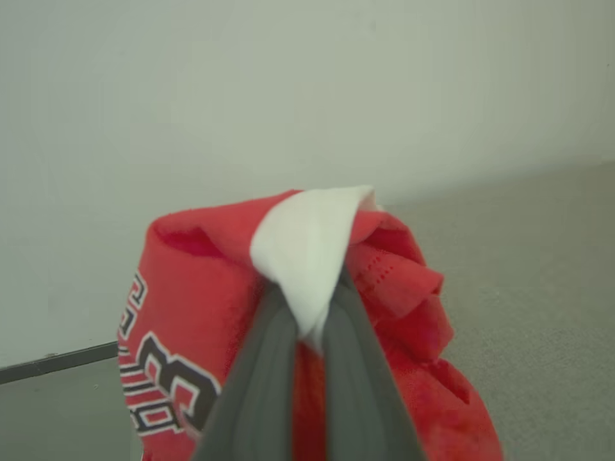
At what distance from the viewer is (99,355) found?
0.595m

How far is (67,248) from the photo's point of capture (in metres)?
0.485

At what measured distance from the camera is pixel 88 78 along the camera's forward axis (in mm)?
341

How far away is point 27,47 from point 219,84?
8.03 inches

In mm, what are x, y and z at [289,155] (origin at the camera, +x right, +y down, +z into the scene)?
(-26, -110, 461)

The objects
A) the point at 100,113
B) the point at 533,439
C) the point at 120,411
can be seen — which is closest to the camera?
the point at 533,439

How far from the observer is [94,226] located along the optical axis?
1.547 ft

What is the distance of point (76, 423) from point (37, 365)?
16.6 centimetres

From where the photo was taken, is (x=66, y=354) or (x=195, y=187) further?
(x=66, y=354)

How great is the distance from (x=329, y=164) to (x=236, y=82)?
17.6 cm

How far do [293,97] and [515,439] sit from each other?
400 millimetres

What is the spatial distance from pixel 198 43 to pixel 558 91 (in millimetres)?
503

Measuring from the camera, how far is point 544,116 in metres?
0.484

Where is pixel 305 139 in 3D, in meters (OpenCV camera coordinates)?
(-0.003, -0.131, 0.449)

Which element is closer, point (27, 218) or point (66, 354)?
point (27, 218)

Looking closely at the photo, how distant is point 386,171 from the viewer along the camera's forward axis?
0.504 metres

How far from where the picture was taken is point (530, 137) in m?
0.503

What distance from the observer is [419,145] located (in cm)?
48.4

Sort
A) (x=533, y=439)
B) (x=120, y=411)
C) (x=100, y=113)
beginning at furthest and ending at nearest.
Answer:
(x=120, y=411)
(x=100, y=113)
(x=533, y=439)

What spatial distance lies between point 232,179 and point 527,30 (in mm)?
437

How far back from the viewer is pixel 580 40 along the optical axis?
1.370ft

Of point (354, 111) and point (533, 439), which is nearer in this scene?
point (533, 439)

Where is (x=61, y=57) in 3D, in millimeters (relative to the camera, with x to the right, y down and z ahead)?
(-269, -190, 322)
